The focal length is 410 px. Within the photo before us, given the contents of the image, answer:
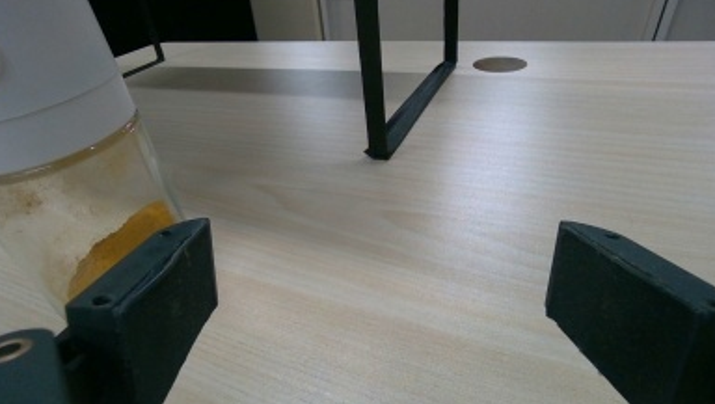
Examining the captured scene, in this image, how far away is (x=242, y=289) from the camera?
0.24 m

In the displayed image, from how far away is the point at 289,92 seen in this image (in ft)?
1.81

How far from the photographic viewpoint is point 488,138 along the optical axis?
0.39 meters

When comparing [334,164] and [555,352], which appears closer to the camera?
[555,352]

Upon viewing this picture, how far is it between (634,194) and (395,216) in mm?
172

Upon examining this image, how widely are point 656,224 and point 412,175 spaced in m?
0.17

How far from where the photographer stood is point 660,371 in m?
0.07

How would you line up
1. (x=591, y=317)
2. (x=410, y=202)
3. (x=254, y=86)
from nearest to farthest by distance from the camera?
(x=591, y=317), (x=410, y=202), (x=254, y=86)

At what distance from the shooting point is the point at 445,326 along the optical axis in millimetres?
213

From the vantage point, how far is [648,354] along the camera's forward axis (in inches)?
2.98

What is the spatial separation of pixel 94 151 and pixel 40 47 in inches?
1.53

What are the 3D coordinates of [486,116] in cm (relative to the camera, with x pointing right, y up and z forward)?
(13.5, 9.0, 43.1)

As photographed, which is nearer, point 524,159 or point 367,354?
point 367,354

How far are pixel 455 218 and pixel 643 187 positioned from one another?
0.475 ft

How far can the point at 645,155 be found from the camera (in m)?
0.34

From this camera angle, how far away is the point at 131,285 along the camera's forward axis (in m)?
0.07

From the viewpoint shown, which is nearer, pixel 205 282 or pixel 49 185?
pixel 205 282

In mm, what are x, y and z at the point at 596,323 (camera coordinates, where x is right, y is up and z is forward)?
(52, -26, 88)

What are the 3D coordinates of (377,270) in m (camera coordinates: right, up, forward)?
(0.012, -0.043, 0.252)

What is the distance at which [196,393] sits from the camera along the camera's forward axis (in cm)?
18.9

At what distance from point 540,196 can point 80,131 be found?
287 mm

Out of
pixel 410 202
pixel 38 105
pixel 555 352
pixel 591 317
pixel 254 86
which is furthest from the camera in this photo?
pixel 254 86

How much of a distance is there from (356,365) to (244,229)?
142 millimetres
